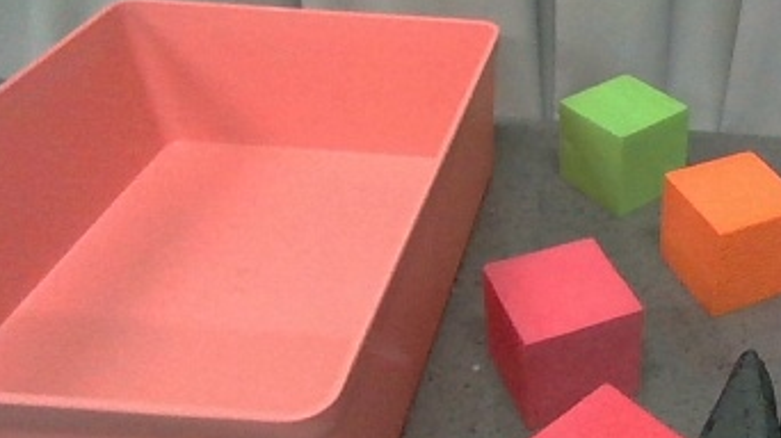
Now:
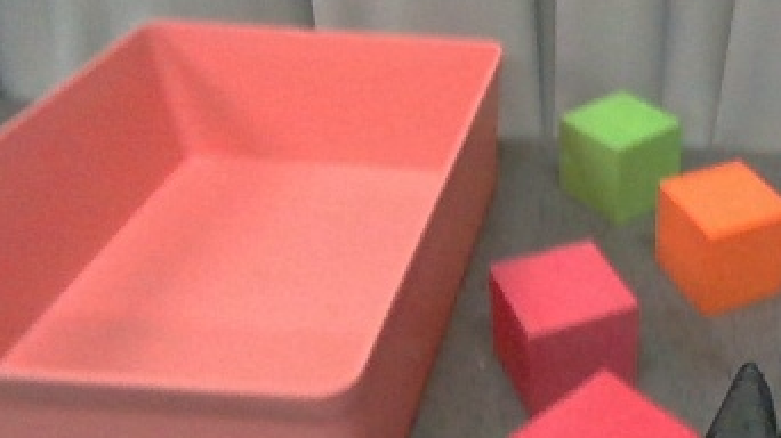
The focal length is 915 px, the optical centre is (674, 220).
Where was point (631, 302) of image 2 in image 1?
[634, 303]
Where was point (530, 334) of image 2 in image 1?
[527, 339]
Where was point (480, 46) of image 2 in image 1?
[477, 25]
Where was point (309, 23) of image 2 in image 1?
[295, 3]
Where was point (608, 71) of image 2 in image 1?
[611, 53]
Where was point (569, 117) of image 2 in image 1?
[570, 101]
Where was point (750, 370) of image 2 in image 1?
on the gripper
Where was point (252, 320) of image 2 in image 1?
[233, 319]
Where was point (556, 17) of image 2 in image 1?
out of view
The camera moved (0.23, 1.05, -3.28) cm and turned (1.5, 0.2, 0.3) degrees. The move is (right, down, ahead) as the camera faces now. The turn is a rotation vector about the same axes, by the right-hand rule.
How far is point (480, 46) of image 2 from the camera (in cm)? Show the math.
Same point in image 1: (477, 25)
Lens distortion: small
With the camera's turn undone = (477, 25) rotated by (-1.5, -0.2, -0.3) degrees = (474, 51)
Shift in x = 474 − 480 = -6 px, too small to triangulate
Depth ≈ 60.4 cm
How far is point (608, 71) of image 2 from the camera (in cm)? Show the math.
Same point in image 1: (611, 53)
Lens distortion: small
With the camera's turn undone = (611, 53) rotated by (-1.5, -0.2, -0.3) degrees = (607, 78)
Shift in y = 78 − 71 = 7 px, too small to triangulate
Depth ≈ 68.1 cm
